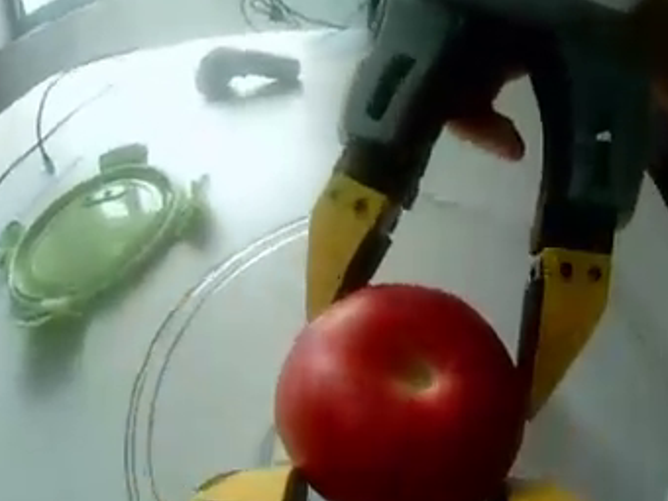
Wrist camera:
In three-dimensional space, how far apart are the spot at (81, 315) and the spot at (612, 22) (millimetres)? around 295 millimetres
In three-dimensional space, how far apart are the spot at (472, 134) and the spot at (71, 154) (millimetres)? around 454 millimetres
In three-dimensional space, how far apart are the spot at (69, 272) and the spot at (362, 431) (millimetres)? around 255 millimetres
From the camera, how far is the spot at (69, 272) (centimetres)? around 25.0 centimetres
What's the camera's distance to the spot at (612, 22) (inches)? around 3.6 inches
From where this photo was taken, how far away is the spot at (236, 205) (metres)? around 0.287 metres
